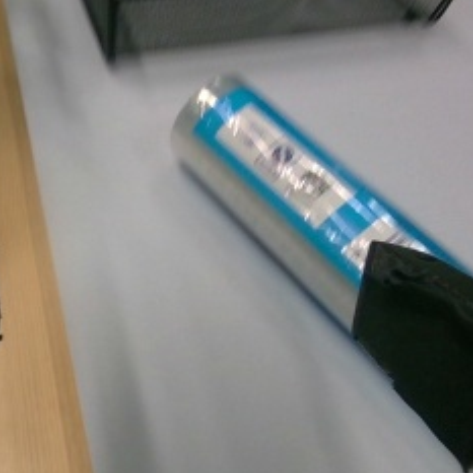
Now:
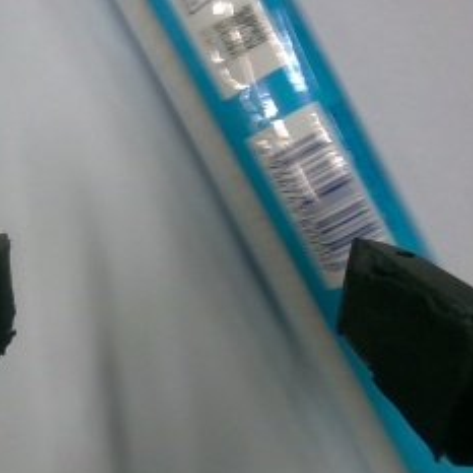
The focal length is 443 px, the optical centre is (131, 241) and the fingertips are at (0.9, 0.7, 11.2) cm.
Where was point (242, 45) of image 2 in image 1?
[316, 192]
